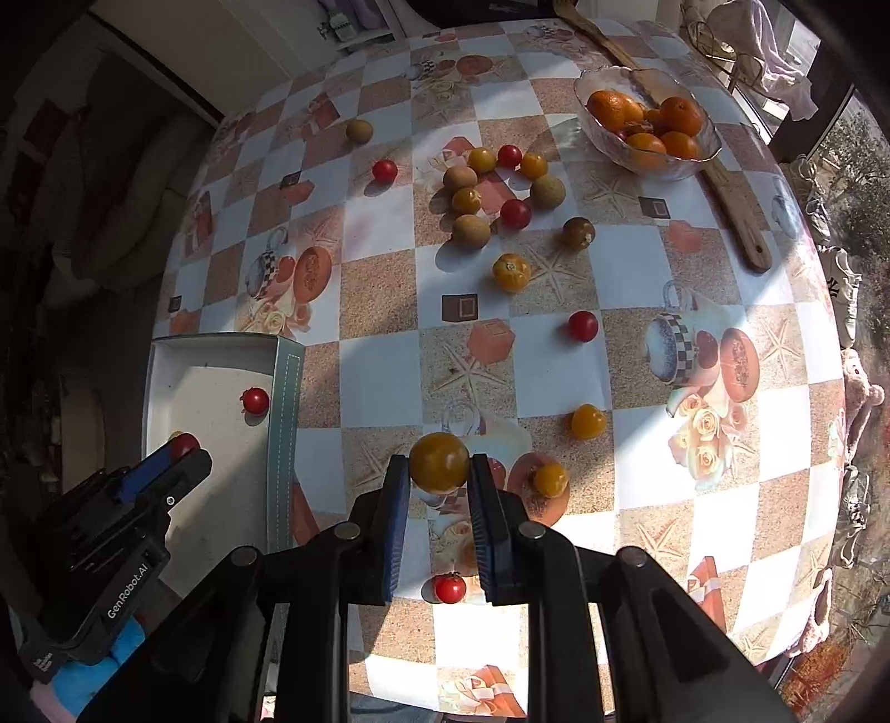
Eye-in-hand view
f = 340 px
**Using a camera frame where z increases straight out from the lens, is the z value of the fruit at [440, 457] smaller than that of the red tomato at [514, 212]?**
yes

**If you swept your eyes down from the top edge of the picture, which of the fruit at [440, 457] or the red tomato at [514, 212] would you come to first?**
the red tomato

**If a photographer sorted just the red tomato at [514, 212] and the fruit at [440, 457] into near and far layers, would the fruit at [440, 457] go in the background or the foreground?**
the foreground

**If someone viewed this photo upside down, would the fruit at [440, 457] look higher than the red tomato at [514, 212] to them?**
yes

